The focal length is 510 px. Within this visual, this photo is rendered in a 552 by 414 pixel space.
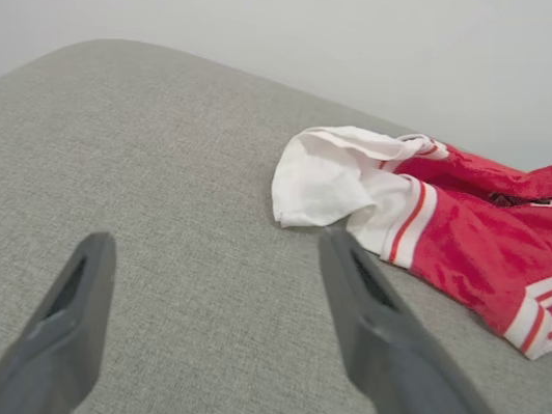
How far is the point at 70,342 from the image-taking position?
7.7 centimetres

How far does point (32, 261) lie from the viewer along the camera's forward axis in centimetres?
25.0

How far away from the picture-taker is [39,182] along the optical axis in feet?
0.973

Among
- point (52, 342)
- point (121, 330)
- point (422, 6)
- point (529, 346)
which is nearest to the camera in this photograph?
point (52, 342)

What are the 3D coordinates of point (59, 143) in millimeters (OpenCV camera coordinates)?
(-147, -43, 333)

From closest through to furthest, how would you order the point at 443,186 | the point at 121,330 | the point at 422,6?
the point at 121,330 < the point at 443,186 < the point at 422,6

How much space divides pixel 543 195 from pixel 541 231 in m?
0.025

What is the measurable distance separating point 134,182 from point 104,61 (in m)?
0.214

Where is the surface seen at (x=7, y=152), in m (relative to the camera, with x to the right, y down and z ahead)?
(-0.174, -0.035, 0.315)

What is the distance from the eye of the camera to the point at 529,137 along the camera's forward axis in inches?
27.16

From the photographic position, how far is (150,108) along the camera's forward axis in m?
0.406

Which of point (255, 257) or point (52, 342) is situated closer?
point (52, 342)

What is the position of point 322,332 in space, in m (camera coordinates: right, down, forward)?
(0.023, 0.063, 0.269)

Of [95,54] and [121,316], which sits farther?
[95,54]

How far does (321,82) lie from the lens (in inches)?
27.29

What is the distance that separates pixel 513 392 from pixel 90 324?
0.252m

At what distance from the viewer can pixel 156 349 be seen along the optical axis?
23.7 cm

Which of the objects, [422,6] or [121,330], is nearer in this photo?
[121,330]

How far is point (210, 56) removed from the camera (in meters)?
0.700

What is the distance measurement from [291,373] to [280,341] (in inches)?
0.63

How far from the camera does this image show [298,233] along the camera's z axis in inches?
12.57

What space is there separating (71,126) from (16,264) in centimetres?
14.3

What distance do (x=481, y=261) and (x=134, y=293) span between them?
19.3cm
